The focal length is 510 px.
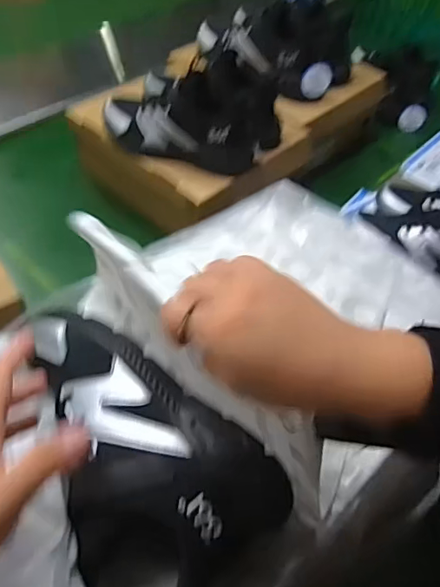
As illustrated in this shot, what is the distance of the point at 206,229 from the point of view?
1.980ft

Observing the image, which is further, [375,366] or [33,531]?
[33,531]

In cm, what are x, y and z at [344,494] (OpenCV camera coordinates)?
(10.0, 16.0, 42.5)

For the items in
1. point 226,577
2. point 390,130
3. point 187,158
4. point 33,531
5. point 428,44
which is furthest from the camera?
point 428,44

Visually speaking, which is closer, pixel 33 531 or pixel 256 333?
pixel 256 333

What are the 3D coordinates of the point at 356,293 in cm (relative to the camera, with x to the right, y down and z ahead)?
(14.7, -0.2, 55.4)

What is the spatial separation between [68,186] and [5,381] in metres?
0.621

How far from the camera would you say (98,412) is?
0.382 m

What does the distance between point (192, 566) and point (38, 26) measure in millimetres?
1611

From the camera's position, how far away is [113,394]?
38.9cm

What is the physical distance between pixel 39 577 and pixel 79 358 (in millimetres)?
148

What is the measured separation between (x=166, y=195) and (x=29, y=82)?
115.4cm

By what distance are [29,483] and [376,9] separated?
1.420 meters

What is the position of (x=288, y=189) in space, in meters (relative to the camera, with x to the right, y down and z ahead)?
(0.084, -0.129, 0.621)

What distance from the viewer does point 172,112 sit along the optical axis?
2.109 feet

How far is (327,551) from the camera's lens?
0.412 m

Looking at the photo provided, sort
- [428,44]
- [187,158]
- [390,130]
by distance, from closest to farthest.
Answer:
1. [187,158]
2. [390,130]
3. [428,44]

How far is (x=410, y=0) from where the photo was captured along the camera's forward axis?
121.6 cm

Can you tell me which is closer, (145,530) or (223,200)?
(145,530)

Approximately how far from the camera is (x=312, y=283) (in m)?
0.571

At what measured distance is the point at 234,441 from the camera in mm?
372

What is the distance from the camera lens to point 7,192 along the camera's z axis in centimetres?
79.5

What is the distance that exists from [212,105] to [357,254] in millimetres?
261
